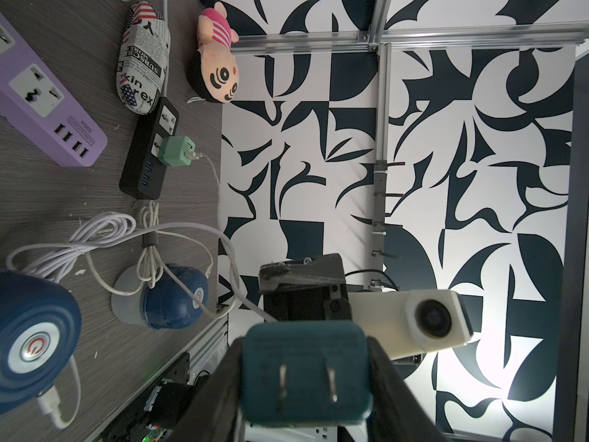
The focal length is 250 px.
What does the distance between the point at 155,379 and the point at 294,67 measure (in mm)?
795

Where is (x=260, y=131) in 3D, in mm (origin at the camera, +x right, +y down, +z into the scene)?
(-100, -256, 748)

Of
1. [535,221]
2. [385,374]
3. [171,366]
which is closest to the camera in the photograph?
[385,374]

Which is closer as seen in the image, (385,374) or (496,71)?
(385,374)

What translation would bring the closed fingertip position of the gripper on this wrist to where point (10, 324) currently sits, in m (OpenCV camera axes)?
(-0.186, 0.015, 0.070)

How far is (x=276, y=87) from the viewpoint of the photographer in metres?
0.738

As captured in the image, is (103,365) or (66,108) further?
(103,365)

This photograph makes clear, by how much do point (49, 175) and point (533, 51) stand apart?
1058 millimetres

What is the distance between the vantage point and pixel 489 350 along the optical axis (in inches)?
26.59

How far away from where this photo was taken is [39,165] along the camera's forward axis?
0.272 meters

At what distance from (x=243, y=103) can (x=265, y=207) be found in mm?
306

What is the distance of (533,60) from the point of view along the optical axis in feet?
2.087

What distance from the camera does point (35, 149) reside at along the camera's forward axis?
10.52 inches

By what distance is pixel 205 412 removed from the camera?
63 millimetres

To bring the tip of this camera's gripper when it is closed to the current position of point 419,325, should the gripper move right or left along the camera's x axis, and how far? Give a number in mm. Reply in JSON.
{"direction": "right", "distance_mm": 85}

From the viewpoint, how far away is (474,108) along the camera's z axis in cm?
66.0

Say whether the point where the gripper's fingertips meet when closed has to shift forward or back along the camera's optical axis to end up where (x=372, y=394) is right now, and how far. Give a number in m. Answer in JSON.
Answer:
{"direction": "back", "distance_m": 0.022}

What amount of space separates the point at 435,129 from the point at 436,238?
11.21 inches

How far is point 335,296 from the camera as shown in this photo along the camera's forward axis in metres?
0.187

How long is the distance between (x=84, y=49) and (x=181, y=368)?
548 millimetres

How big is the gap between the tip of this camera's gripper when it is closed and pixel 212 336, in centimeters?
70.4

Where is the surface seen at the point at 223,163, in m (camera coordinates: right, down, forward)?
(-0.218, -0.168, 0.764)

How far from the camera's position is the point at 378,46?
681mm

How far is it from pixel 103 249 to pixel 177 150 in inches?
6.70

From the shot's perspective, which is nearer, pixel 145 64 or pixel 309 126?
pixel 145 64

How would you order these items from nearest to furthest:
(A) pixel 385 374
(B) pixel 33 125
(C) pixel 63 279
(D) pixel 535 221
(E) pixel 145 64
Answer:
1. (A) pixel 385 374
2. (B) pixel 33 125
3. (C) pixel 63 279
4. (E) pixel 145 64
5. (D) pixel 535 221

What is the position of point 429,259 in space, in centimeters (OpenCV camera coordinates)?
(38.1, 10.0, 69.1)
